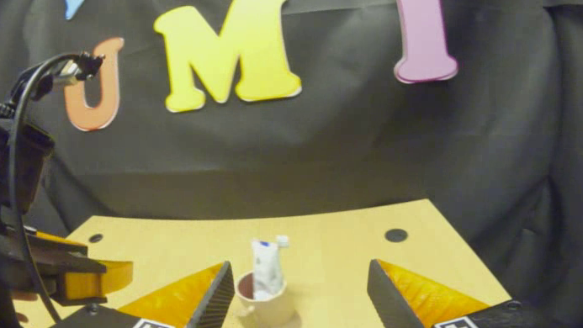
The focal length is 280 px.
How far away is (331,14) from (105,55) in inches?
25.98

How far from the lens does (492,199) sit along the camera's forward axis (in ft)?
2.08

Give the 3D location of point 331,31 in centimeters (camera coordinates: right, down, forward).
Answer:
(9.0, -34.1, 56.0)

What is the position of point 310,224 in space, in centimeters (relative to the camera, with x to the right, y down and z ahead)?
(4.8, 17.0, 67.0)

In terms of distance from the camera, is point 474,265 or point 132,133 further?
point 132,133

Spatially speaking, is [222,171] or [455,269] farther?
[222,171]

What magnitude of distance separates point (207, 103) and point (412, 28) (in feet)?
1.74

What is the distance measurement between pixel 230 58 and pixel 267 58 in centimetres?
9.1

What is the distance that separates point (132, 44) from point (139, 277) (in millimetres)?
703

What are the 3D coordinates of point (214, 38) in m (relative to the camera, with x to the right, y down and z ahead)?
(-0.187, -0.350, 0.598)

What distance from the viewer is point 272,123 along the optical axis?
0.64m

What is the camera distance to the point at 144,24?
0.61 meters

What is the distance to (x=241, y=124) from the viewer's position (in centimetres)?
65.3

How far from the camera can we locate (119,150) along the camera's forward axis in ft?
2.38

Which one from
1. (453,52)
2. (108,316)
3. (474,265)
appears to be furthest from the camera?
(453,52)

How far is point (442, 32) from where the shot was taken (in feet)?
1.67

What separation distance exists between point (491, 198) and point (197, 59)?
0.90m

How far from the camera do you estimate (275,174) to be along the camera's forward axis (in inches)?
27.01

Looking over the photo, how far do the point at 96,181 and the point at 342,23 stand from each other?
0.92 m

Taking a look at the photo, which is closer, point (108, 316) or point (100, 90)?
point (108, 316)

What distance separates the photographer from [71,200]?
0.82 meters

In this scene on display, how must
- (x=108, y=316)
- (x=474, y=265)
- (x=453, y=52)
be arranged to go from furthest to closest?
(x=453, y=52), (x=474, y=265), (x=108, y=316)

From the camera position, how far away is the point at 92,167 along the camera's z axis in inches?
29.78
